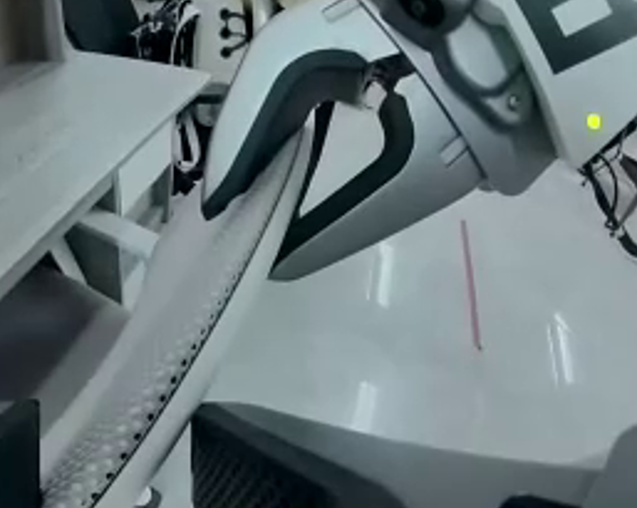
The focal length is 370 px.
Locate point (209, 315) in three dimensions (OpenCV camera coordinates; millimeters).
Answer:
(-32, 19, 111)

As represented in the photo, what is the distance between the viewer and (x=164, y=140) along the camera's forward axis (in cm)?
63.0

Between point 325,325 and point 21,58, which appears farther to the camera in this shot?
point 325,325

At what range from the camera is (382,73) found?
148mm

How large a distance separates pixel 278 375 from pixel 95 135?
0.846 metres

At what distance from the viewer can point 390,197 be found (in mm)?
149

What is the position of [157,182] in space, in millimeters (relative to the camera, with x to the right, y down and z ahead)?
(-334, -156, 745)

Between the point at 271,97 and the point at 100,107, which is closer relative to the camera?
the point at 271,97

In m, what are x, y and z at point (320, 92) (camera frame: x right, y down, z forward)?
(0.005, -0.068, 0.161)

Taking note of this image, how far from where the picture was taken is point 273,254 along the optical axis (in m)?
0.140

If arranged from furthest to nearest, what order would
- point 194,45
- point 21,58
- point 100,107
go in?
1. point 194,45
2. point 21,58
3. point 100,107

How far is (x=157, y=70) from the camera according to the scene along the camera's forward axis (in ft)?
2.099

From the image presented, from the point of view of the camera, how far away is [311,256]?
157 mm

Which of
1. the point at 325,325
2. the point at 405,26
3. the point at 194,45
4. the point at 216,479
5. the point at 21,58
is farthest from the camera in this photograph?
the point at 325,325

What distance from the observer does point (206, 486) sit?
9.4 cm

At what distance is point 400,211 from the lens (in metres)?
0.152

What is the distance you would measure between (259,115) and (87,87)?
0.583 metres

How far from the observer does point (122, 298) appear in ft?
2.316

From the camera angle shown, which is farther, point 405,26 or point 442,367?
point 442,367

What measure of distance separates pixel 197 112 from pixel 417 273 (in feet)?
3.369

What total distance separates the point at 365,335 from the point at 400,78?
118.0cm

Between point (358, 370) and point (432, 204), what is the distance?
43.14 inches

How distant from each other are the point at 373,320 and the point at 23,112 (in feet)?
3.877
